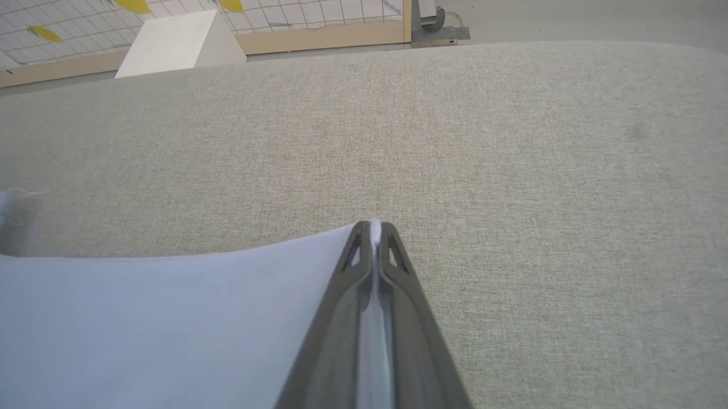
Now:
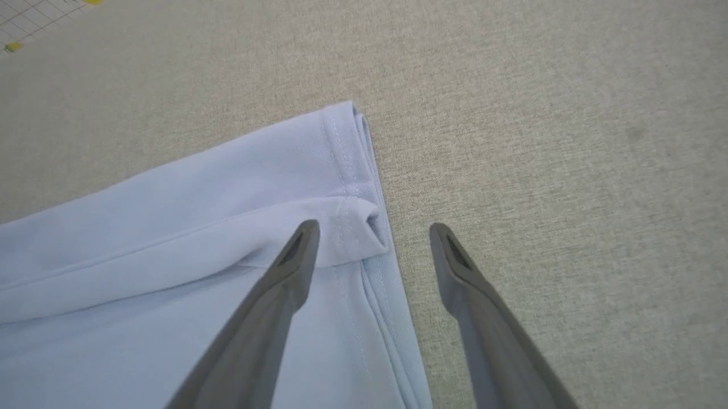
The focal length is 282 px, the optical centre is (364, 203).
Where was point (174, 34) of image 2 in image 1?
[207, 219]
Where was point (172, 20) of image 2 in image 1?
[207, 192]
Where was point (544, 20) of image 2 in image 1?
[632, 393]
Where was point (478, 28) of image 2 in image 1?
[561, 383]
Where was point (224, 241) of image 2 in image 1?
out of view
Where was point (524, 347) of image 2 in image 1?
on the gripper
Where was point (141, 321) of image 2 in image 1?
out of view
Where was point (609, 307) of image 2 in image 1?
out of view
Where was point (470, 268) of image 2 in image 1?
on the gripper
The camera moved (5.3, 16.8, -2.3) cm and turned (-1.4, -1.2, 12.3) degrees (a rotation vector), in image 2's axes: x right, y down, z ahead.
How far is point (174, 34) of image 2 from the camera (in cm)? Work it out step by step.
Match in image 1: (207, 219)
Lens distortion: small
Without the rotation = (207, 219) rotated by (1.4, 1.2, -12.3) degrees = (221, 244)
Disparity in y = 244 - 34 = 210 px
Pixels from centre = 244 - 203 = 41 px
Depth = (focal length · move down - pixels from centre · move ahead) / disparity = (282 · 16.8 - 41 · (-2.3)) / 210 = (4737.6 - (-94.3)) / 210 = 4831.9 / 210 = 23.0 cm
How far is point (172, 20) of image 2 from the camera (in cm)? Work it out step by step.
Match in image 1: (207, 192)
Lens distortion: too large to triangulate
Depth by eye ≈ 23.2 cm
